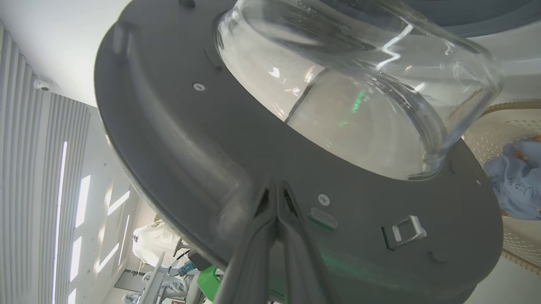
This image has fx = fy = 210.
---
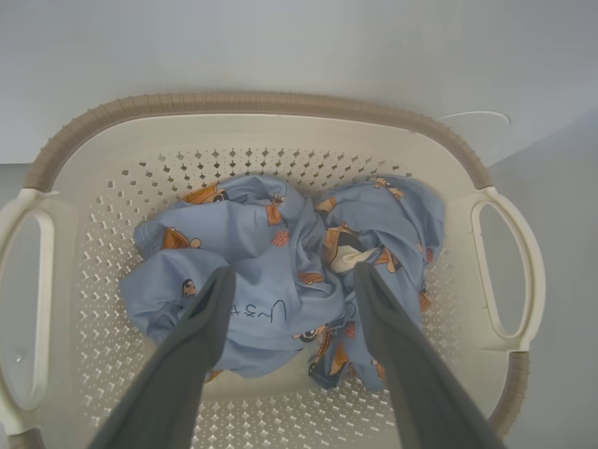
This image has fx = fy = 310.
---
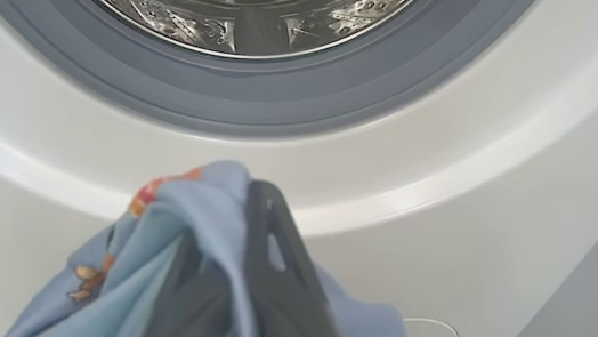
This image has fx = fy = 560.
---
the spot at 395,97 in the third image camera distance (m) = 0.351
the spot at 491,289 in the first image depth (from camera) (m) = 0.376
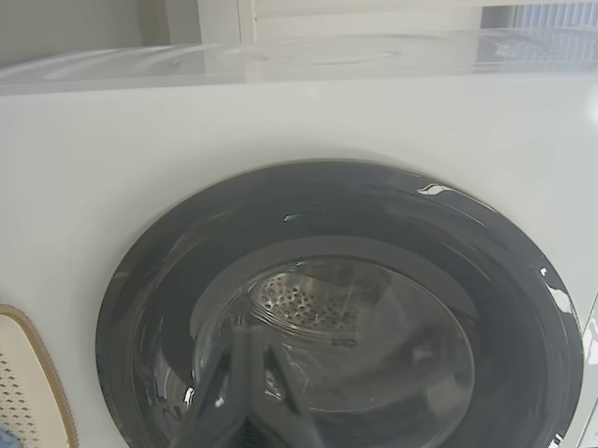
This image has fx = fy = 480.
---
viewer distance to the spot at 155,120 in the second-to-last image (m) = 0.343
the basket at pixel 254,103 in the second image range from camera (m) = 0.190
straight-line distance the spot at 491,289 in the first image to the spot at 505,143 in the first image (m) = 0.286
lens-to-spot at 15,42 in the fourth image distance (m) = 0.675
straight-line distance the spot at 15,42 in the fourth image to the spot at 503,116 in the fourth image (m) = 0.656
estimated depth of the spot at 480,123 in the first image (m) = 0.395
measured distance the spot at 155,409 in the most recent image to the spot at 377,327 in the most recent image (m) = 0.254
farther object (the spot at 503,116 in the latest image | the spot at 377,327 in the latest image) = spot at 377,327 in the latest image
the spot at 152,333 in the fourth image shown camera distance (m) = 0.462
